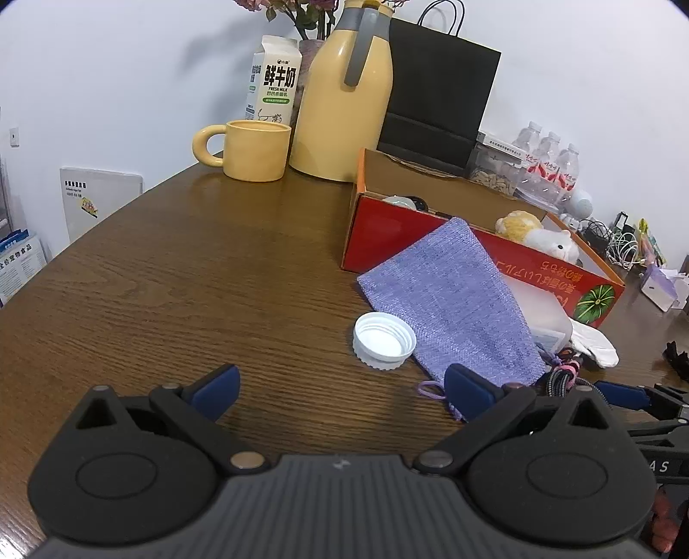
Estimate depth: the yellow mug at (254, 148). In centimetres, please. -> 39.1 cm.
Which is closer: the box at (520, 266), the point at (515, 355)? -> The point at (515, 355).
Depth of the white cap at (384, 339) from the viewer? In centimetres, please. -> 20.0 cm.
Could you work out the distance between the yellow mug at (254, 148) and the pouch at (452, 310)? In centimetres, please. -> 32.9 cm.
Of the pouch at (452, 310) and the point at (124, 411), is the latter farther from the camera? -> No.
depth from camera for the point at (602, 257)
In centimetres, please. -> 62.4 cm.
